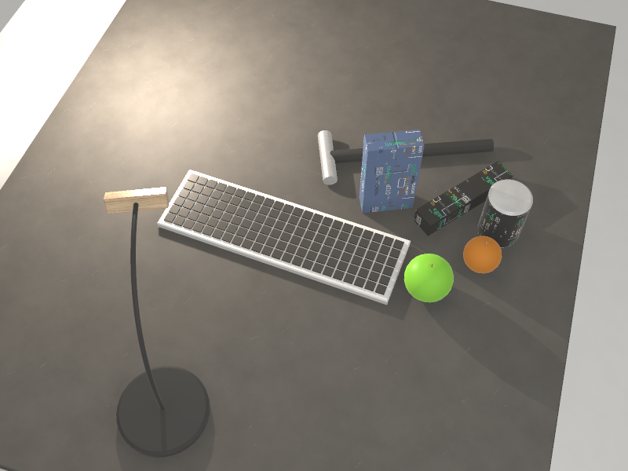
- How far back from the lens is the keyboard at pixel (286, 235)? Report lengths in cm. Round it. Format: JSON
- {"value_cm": 132}
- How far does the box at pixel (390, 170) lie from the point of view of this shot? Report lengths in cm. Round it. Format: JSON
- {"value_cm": 126}
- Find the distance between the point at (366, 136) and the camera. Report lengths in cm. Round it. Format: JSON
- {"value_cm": 123}
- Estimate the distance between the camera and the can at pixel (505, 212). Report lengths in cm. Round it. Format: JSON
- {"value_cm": 123}
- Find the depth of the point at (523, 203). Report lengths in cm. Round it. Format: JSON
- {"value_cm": 124}
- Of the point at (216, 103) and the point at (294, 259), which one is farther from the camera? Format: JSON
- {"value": "point at (216, 103)"}
